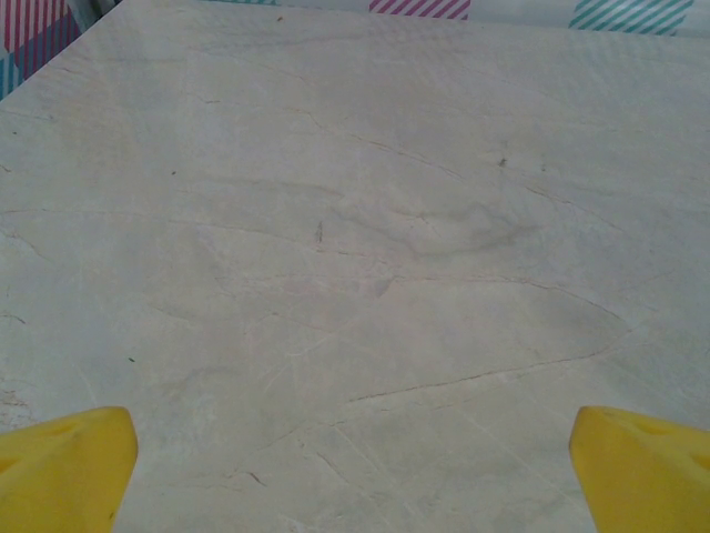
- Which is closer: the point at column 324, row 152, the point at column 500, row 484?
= point at column 500, row 484
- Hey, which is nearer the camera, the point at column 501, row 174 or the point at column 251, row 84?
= point at column 501, row 174
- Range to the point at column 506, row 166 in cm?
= 24.1
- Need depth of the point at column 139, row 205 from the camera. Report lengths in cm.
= 21.7
